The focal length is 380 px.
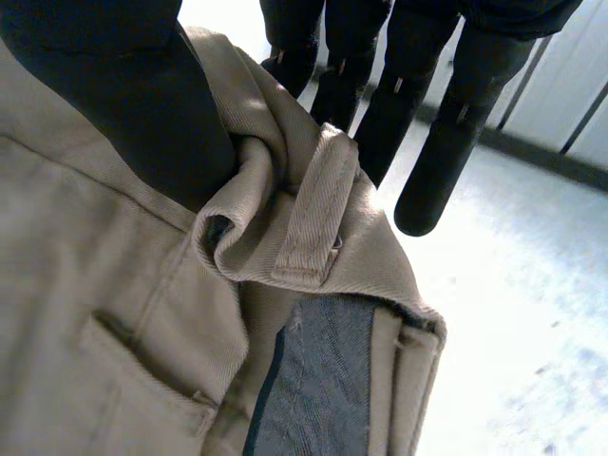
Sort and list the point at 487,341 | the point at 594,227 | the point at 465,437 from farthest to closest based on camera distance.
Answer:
the point at 594,227 → the point at 487,341 → the point at 465,437

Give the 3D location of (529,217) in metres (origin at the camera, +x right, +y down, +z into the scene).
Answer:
(0.596, -0.020, 0.967)

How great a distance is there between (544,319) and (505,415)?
0.250 metres

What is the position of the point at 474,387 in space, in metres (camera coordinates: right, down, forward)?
(0.275, 0.257, 0.588)

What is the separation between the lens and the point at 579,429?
56.0 centimetres

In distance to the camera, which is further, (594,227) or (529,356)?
(594,227)

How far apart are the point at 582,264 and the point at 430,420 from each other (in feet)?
1.926

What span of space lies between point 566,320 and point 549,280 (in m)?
0.103

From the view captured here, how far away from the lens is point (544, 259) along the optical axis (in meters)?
0.846

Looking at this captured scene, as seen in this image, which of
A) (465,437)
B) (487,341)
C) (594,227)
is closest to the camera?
(465,437)

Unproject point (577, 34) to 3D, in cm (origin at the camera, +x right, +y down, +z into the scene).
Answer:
(78.7, -54.2, 105.7)

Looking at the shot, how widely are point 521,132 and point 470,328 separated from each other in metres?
0.835

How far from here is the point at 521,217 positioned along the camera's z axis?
96.2 centimetres

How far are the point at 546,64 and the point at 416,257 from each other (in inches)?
31.80

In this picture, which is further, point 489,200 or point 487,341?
point 489,200

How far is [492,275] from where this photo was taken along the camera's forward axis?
791 mm

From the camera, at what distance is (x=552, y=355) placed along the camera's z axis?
2.149 ft

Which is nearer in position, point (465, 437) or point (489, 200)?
point (465, 437)

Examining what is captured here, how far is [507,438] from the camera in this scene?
533mm

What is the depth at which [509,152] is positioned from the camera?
4.058ft

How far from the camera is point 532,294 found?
0.763 metres

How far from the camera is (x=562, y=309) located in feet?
2.440
